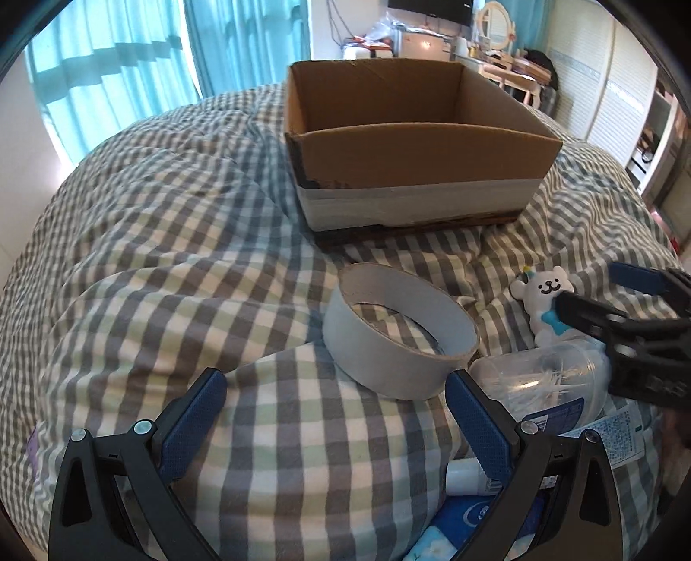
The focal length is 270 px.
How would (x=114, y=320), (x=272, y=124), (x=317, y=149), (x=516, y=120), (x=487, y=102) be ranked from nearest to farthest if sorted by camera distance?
(x=114, y=320) < (x=317, y=149) < (x=516, y=120) < (x=487, y=102) < (x=272, y=124)

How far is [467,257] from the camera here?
0.191m

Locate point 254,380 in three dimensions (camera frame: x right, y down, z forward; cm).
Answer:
(-3.3, 3.5, 10.3)

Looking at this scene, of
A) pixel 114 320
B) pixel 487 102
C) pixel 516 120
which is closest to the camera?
pixel 114 320

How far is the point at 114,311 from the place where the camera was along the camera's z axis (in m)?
0.094

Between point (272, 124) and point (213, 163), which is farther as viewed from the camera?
point (272, 124)

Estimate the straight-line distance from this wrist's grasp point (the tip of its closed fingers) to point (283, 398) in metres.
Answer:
0.038

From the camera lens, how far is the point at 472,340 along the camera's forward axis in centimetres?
12.6

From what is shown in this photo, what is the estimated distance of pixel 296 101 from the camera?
8.26 inches

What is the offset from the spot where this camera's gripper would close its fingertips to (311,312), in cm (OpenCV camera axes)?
(-1.3, -2.6, 1.7)

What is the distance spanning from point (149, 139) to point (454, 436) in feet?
1.474

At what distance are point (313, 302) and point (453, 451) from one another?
0.386 ft

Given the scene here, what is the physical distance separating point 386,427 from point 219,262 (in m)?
0.125

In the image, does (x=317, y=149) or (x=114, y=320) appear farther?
(x=317, y=149)

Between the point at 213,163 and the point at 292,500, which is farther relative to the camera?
the point at 213,163

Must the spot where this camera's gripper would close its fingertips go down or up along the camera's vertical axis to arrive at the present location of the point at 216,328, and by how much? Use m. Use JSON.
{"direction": "up", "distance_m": 0.020}

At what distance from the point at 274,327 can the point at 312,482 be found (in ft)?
0.243

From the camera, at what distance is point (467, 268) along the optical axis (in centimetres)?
18.9

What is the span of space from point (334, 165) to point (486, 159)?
0.355ft

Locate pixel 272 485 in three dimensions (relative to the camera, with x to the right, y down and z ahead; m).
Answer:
(-0.021, 0.064, 0.072)

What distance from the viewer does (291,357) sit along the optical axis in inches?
4.45

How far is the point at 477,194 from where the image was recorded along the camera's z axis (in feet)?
0.587

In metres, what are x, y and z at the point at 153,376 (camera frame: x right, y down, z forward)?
(-0.072, 0.032, 0.084)

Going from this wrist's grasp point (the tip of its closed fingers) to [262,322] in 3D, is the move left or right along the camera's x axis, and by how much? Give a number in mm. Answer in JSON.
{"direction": "left", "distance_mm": 35}

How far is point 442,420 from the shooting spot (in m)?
0.111

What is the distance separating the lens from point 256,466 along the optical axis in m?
0.077

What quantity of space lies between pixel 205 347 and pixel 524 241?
265 millimetres
